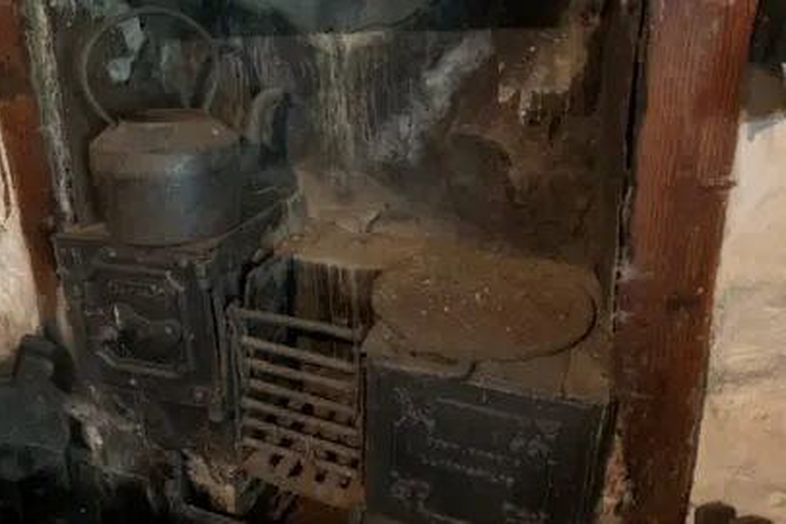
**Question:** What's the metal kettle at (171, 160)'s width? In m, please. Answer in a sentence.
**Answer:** Width-wise, the metal kettle at (171, 160) comes in at 0.334 meters.

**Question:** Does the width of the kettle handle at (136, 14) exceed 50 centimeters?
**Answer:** no

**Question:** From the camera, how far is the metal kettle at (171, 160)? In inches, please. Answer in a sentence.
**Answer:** The metal kettle at (171, 160) appears at a camera distance of 60.8 inches.

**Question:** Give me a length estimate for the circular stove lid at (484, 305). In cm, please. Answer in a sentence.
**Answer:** From one end to the other, the circular stove lid at (484, 305) is roughly 31.3 centimeters.

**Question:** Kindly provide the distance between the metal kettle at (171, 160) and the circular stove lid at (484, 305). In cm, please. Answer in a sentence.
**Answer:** The Euclidean distance from the metal kettle at (171, 160) to the circular stove lid at (484, 305) measures 48.2 centimeters.

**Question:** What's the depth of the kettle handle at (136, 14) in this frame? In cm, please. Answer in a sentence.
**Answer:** The kettle handle at (136, 14) lies at roughly 160.2 centimeters from the camera.

